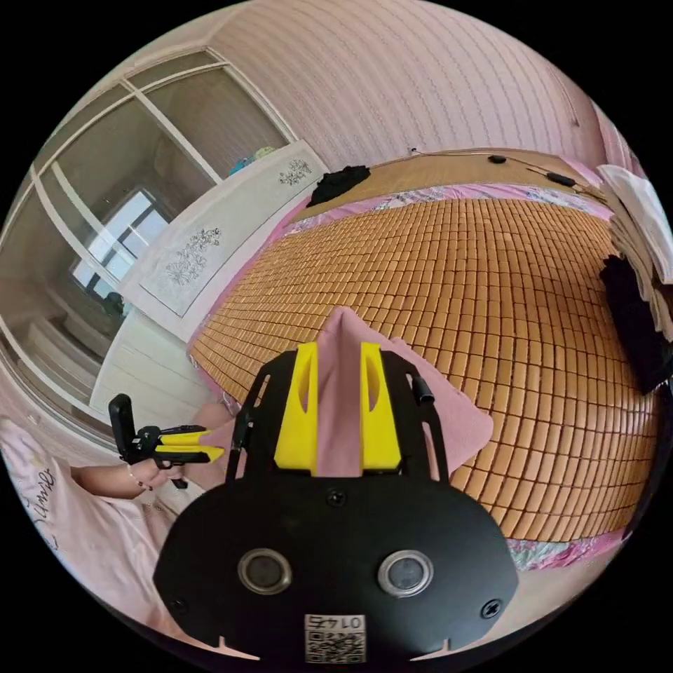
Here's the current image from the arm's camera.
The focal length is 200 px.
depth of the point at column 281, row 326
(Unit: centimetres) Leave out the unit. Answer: 59.5
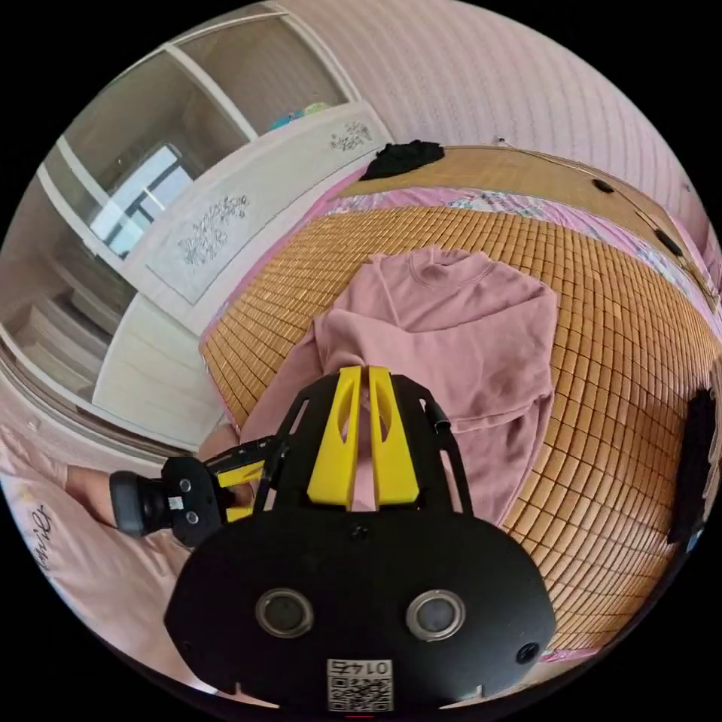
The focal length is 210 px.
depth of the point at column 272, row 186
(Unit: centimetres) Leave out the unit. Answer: 89.5
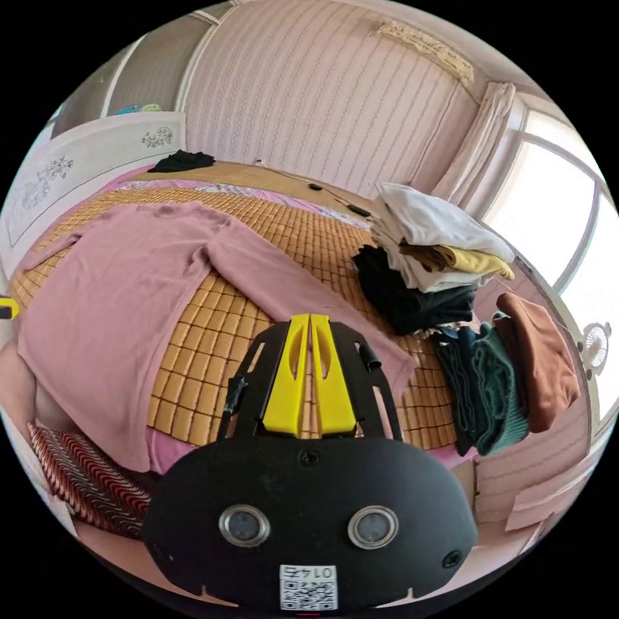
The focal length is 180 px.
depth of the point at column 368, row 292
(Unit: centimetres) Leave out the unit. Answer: 46.8
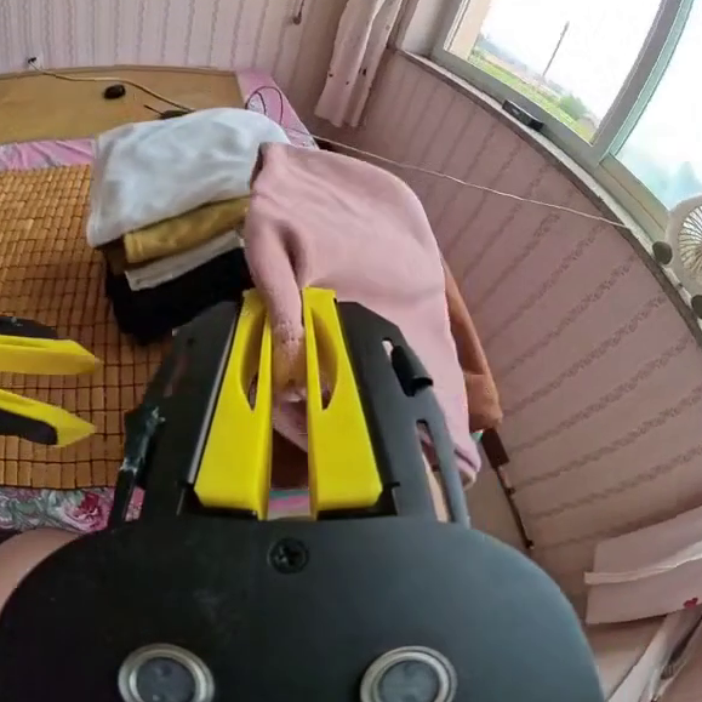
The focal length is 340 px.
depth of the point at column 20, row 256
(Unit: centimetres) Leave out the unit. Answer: 57.1
